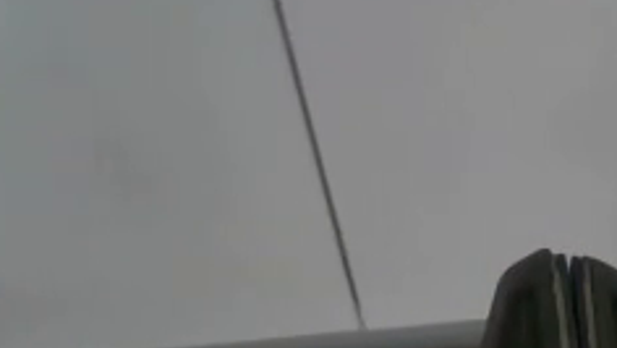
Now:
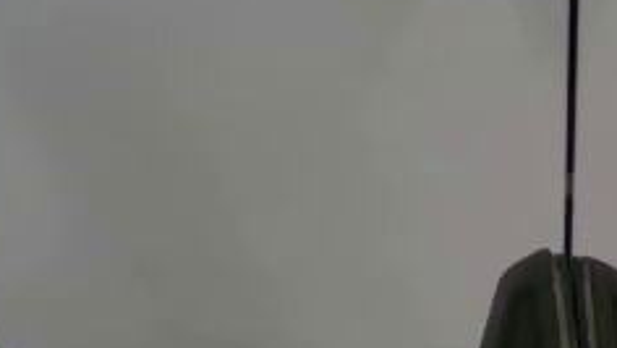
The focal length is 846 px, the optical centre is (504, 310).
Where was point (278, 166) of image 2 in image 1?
[31, 26]
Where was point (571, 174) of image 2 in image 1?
[275, 11]
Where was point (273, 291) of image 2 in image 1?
[59, 156]
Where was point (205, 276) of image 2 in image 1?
out of view
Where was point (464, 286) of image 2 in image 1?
[221, 134]
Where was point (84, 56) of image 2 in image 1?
out of view
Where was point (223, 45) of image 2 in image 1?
out of view
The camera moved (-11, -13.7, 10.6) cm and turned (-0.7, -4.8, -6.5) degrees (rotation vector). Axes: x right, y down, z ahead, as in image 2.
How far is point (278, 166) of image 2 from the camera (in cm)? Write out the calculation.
In image 1: (31, 26)
Lens distortion: too large to triangulate
Depth by eye ~ 42.0 cm
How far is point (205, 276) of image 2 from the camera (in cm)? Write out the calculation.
In image 1: out of view, so can't triangulate
Depth by eye ~ 49.3 cm
